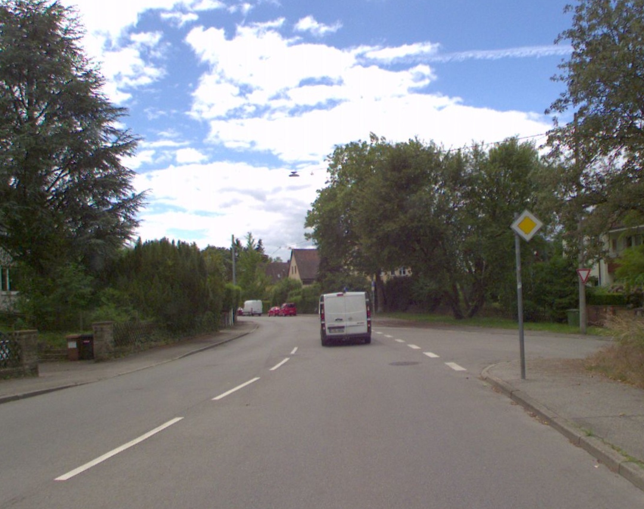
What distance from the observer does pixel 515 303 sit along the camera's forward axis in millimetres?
36134

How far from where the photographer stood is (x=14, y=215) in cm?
2294

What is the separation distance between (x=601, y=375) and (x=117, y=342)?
52.5ft

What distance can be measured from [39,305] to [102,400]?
46.5 feet

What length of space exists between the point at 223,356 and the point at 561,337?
51.9 feet

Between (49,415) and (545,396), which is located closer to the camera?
(545,396)

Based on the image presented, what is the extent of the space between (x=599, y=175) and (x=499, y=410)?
738 cm

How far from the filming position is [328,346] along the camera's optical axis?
66.7ft

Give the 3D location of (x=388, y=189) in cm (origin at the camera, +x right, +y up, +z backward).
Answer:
(419, 395, -3629)

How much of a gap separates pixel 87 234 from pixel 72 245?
2001 millimetres

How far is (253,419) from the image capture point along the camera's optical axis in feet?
25.2

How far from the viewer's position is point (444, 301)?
154ft

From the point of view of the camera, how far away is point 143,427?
753 cm

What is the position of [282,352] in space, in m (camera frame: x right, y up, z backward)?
(-1.31, -3.29, -19.32)

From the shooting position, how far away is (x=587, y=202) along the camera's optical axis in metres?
12.7

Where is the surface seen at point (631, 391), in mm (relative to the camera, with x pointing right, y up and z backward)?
(4543, -1987, -8126)

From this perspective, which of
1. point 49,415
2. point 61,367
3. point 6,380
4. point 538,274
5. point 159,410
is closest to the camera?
point 159,410

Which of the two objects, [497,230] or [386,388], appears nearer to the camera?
[386,388]

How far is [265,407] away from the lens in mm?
8493

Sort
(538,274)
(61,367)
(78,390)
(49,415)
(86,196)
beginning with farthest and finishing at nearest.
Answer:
(538,274) > (86,196) > (61,367) > (78,390) > (49,415)

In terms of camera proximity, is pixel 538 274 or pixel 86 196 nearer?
pixel 86 196

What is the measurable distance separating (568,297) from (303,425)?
96.4ft

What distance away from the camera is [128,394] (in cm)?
1119
